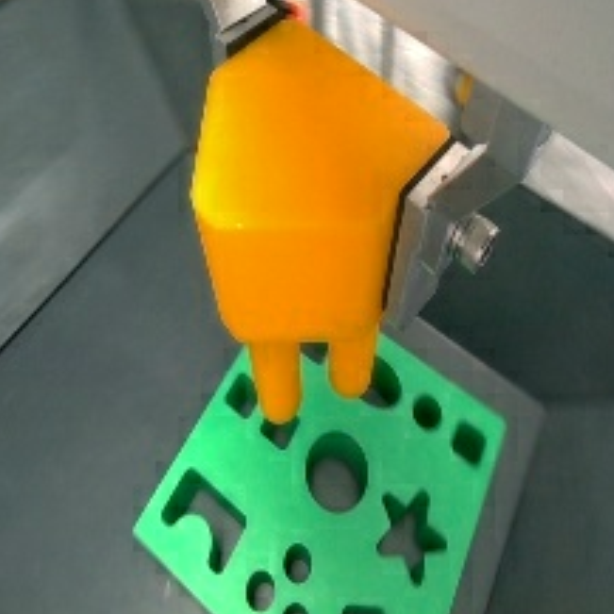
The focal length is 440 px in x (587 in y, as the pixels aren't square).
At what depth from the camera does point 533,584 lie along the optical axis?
35.6 centimetres

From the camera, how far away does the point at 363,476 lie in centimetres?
38.9

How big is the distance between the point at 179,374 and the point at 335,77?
0.367 metres

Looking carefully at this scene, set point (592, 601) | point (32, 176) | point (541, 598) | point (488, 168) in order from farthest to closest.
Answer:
point (32, 176)
point (541, 598)
point (592, 601)
point (488, 168)

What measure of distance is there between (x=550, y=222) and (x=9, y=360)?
52.7 centimetres

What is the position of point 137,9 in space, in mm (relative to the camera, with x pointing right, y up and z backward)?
(-207, 272, -532)

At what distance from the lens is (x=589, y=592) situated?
32.4 centimetres

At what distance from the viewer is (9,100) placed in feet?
1.528

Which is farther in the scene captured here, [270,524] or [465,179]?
[270,524]

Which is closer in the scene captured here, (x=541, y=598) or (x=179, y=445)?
(x=541, y=598)

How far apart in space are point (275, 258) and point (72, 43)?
1.707 feet

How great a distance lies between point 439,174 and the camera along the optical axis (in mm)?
112

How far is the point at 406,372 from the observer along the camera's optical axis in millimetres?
408

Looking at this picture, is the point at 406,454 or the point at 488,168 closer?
the point at 488,168

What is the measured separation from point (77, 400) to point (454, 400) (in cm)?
36.6

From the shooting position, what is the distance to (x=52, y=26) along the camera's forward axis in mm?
494

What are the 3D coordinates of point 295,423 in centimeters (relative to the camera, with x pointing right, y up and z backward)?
(-1.0, -8.1, -41.0)

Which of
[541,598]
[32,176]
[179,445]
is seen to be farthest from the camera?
[32,176]

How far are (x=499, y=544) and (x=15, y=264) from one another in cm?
52.6

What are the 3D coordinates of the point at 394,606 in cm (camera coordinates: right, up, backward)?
(6.6, -16.9, -33.0)

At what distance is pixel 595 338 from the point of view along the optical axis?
38.1 centimetres

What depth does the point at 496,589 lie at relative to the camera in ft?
1.232

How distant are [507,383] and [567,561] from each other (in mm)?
144
